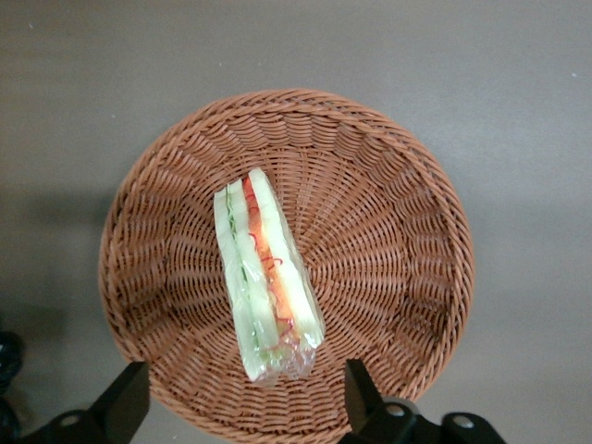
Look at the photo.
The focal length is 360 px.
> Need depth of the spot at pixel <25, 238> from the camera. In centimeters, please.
32.6 centimeters
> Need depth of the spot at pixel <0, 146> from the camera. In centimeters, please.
31.2 centimeters
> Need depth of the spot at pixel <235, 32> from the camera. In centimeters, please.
30.0 centimeters
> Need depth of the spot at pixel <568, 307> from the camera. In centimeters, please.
34.4 centimeters
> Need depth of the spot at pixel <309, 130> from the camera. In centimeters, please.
28.2 centimeters
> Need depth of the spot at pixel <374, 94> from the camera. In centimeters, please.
30.9 centimeters
